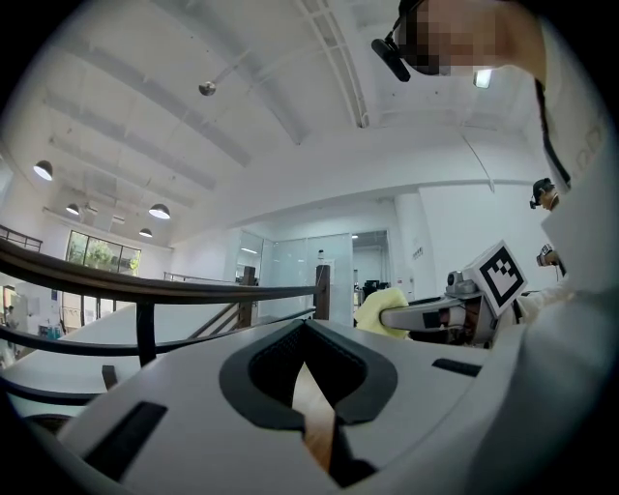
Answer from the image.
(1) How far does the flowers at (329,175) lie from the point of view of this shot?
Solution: This photo doesn't show any flowers.
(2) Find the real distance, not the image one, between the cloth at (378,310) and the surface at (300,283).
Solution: I'd say 426 cm.
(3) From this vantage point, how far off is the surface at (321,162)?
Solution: It's roughly 225 cm from the lens.
